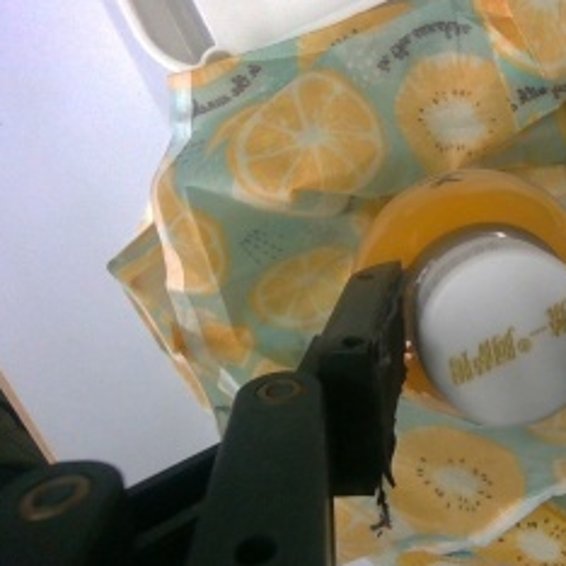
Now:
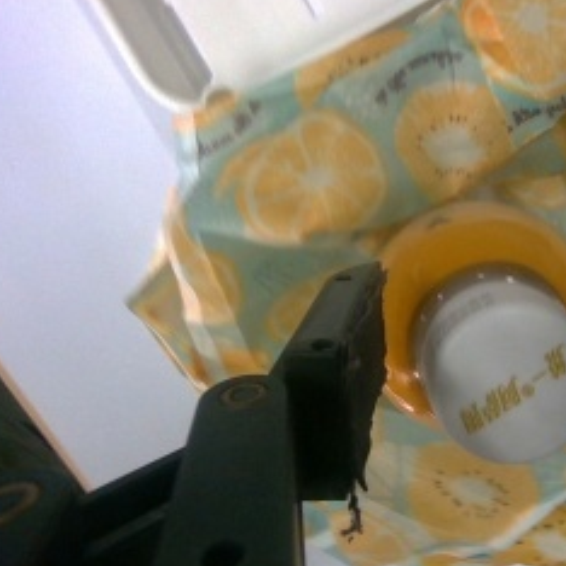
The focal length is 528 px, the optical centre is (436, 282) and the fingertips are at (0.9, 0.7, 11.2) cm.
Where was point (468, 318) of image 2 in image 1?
[462, 270]
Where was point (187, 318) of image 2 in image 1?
[169, 285]
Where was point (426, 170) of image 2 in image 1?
[426, 143]
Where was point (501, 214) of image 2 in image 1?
[502, 178]
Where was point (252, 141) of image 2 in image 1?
[249, 102]
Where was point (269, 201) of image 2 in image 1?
[261, 158]
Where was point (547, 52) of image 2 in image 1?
[556, 29]
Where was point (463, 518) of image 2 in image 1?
[444, 510]
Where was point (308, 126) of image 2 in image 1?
[306, 85]
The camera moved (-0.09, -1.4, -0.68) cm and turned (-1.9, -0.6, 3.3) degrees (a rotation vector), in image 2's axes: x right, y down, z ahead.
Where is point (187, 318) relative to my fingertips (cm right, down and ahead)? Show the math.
In image 1: (169, 285)
Lens distortion: small
With the camera's turn undone = (169, 285) rotated by (1.9, 0.6, -3.3) degrees = (176, 283)
Shift in y = 283 - 318 = -35 px
Pixels from centre = 283 - 282 = 1 px
Depth = (focal length · move down - pixels from centre · move ahead) / shift = (528 · (-1.4) - 1 · (-0.68)) / (-35) = (-739.2 - (-0.68)) / (-35) = -738.52 / (-35) = 21.1 cm
Right of the camera = (x - centre x) · depth / focal length = (187 - 436) · 21.1 / 528 = -10.0 cm
Down from the camera = (y - centre y) · depth / focal length = (318 - 282) · 21.1 / 528 = 1.4 cm
From the fingertips = (right, down, depth) - fingertips = (-10.0, 1.4, 21.1) - (0.9, 0.7, 11.2) = (-10.9, 0.7, 9.9) cm
If I closed now, would that point be between the fingertips? no
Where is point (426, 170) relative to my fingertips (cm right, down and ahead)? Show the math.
In image 1: (426, 143)
Lens distortion: small
With the camera's turn undone = (426, 143) rotated by (1.9, 0.6, -3.3) degrees = (423, 125)
Shift in y = 125 - 170 = -45 px
Pixels from centre = 125 - 282 = -157 px
Depth = (focal length · move down - pixels from centre · move ahead) / shift = (528 · (-1.4) - (-157) · (-0.68)) / (-45) = (-739.2 - 106.76) / (-45) = -845.96 / (-45) = 18.8 cm
Right of the camera = (x - centre x) · depth / focal length = (426 - 436) · 18.8 / 528 = -0.4 cm
Down from the camera = (y - centre y) · depth / focal length = (170 - 282) · 18.8 / 528 = -4.0 cm
From the fingertips = (right, down, depth) - fingertips = (-0.4, -4.0, 18.8) - (0.9, 0.7, 11.2) = (-1.3, -4.7, 7.6) cm
If I closed now, would that point be between the fingertips? no
